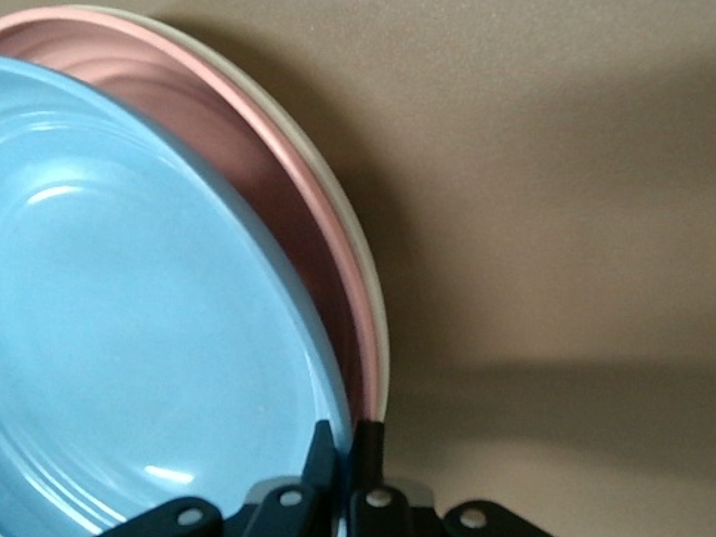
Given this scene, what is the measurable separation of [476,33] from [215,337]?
0.398 feet

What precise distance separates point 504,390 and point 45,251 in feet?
0.547

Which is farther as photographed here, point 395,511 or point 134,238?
point 134,238

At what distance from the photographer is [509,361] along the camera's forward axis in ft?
0.582

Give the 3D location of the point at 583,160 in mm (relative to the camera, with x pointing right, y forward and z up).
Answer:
(60, 147, 28)

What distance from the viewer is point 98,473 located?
0.752ft

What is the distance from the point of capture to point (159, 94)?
18.3cm

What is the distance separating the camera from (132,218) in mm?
187

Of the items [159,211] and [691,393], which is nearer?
[691,393]

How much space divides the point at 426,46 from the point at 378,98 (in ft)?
0.067

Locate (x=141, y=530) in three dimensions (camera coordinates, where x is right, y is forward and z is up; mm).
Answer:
(-40, 110, -49)

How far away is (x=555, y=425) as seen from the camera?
0.178 m

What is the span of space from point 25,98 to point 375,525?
0.518ft

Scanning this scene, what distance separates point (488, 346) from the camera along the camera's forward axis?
0.179 metres

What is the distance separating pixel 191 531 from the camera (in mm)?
109

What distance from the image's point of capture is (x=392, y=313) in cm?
19.1

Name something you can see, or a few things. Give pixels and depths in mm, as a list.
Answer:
- pink plate [269, 189]: 177 mm
- blue plate [89, 322]: 213 mm
- beige plate [353, 232]: 154 mm
